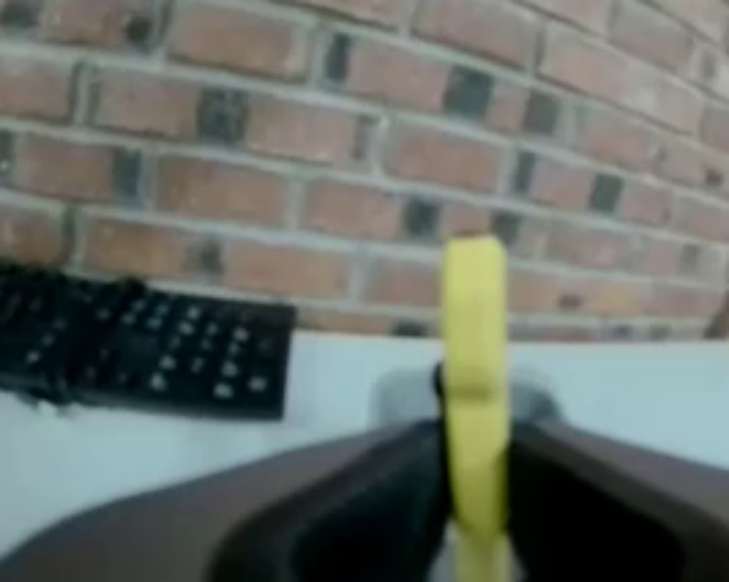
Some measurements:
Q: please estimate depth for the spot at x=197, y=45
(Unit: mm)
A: About 272 mm from the camera.
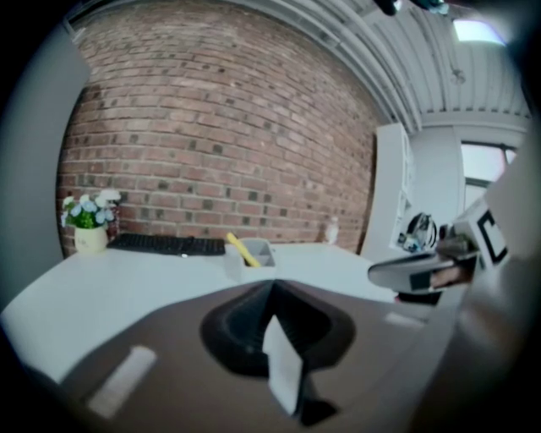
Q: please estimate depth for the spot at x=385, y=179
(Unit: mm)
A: About 896 mm from the camera.
